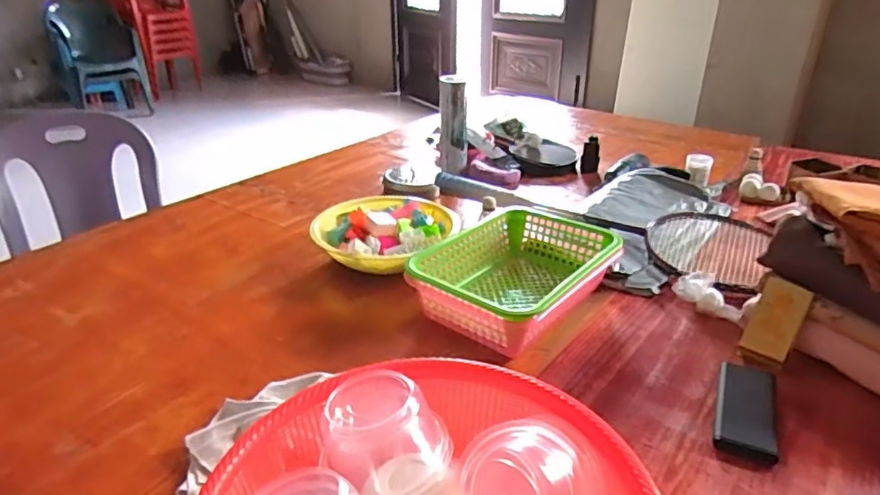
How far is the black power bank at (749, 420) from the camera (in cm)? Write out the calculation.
Edge pixels: (745, 365), (745, 457)
True span ≈ 10.6 cm
Span in the image = 457 - 365 = 92 px
Focal length ≈ 580 px
Distance = focal length * true span / span in the image = 580 * 10.6 / 92 = 66.8 cm
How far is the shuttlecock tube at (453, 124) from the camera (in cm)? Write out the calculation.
Edge pixels: (453, 75), (453, 174)
True span ≈ 22.8 cm
Span in the image = 174 - 75 = 99 px
Distance = focal length * true span / span in the image = 580 * 22.8 / 99 = 133.6 cm
